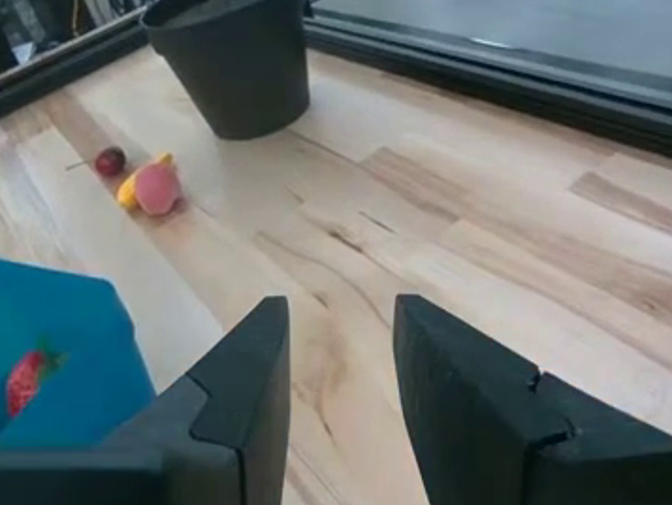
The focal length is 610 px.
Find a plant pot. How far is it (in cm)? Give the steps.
Location: (234, 48)
Edges: (179, 76), (303, 31)
Size in pixels = sqrt((303 - 179)^2 + (76 - 31)^2) = 132 px
True size: about 9.4 cm
Depth = focal length * true size / size in pixels = 610 * 9.4 / 132 = 43.4 cm
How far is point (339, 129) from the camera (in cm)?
43.5
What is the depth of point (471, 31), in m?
2.50
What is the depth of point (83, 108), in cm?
62.1
